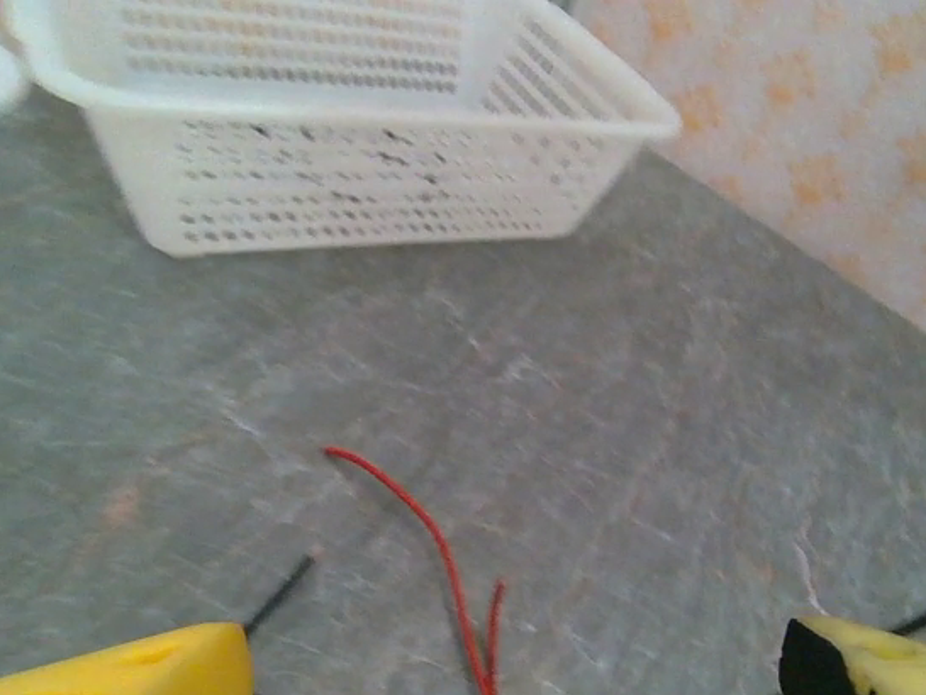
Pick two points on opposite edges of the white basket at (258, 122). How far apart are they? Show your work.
Physical span ≈ 31.2 cm
Edges: (92, 127), (679, 127)
Apparent span = 679 - 92 = 587 px
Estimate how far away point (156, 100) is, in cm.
26.6
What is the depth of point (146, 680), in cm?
7.4
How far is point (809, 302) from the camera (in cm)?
52.3
